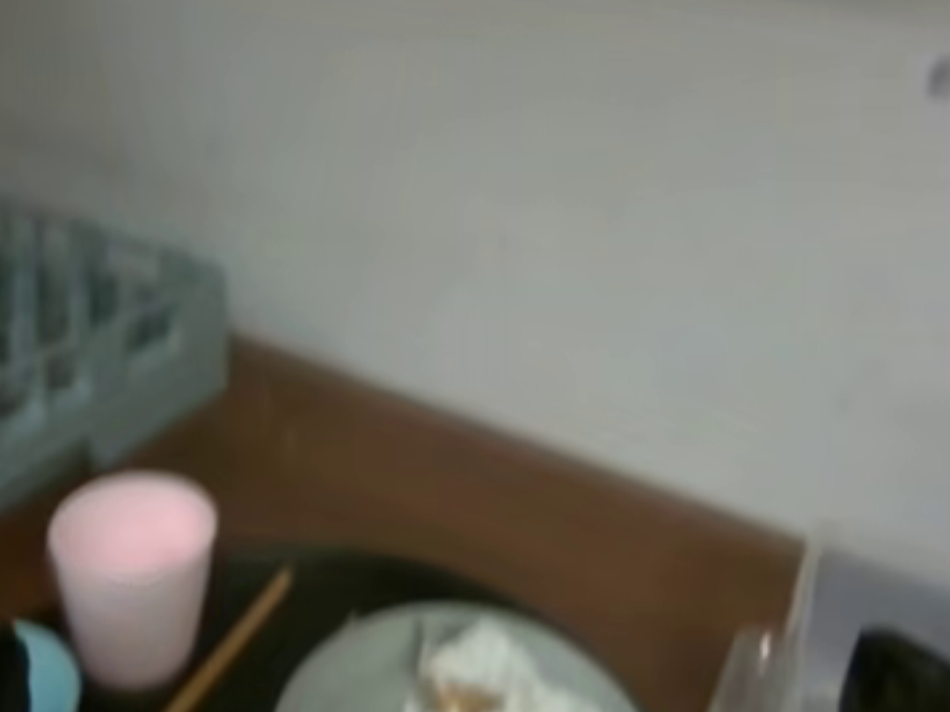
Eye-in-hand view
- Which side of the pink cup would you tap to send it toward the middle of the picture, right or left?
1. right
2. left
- 2
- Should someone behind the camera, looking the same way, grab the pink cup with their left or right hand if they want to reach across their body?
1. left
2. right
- 2
